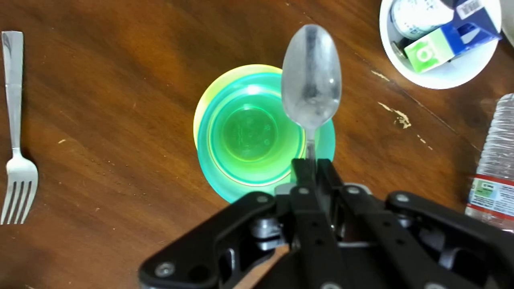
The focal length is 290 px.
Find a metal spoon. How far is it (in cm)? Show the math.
Pixel: (311, 80)
Opposite edges: (281, 91), (341, 91)
Size in the image = 341 - 281 = 60 px
True size ≈ 3.6 cm
Depth = focal length * true size / size in the image = 290 * 3.6 / 60 = 17.4 cm
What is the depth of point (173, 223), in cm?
32.0
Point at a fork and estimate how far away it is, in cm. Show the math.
Pixel: (15, 137)
Opposite edges: (19, 224), (20, 32)
Size in the image = sqrt((20 - 19)^2 + (224 - 32)^2) = 192 px
True size ≈ 19.1 cm
Depth = focal length * true size / size in the image = 290 * 19.1 / 192 = 28.8 cm
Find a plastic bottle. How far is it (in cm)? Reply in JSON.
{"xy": [496, 160], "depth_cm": 31.9}
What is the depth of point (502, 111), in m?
0.33
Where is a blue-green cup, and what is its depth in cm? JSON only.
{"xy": [249, 134], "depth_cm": 31.3}
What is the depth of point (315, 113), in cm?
17.5
